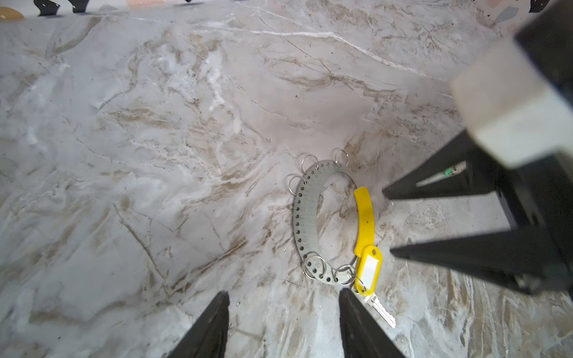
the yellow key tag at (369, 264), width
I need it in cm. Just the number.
2.3

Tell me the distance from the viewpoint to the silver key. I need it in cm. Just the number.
20.5

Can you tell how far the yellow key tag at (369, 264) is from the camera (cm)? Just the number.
21.2

